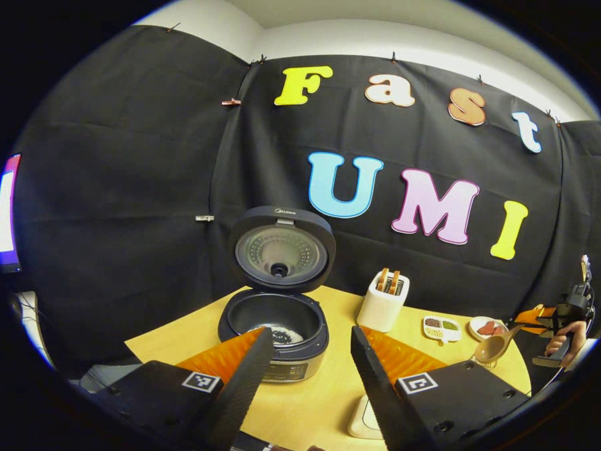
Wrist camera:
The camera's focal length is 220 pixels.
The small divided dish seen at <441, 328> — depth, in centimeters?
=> 56.4
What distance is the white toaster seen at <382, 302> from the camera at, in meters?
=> 0.583
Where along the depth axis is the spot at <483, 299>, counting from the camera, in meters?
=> 0.683
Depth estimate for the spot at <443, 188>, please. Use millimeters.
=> 755
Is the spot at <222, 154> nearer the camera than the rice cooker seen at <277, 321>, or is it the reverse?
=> rice cooker seen at <277, 321>
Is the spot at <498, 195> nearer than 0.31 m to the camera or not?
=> No
